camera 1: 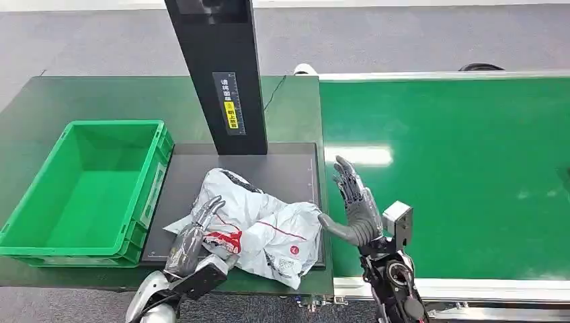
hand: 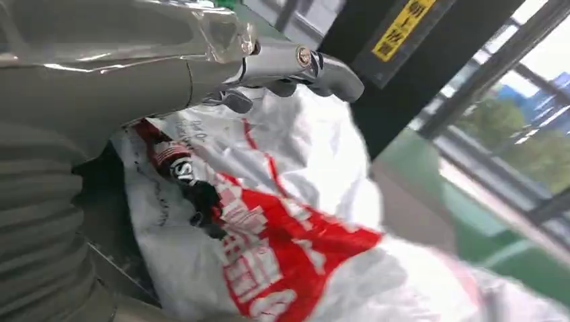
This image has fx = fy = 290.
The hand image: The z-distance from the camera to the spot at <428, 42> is 29.2 centimeters.
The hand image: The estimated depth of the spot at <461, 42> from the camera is 28.2 centimeters.
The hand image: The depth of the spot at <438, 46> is 29.0 centimeters.
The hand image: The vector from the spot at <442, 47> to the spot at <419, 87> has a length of 4.3 centimeters.
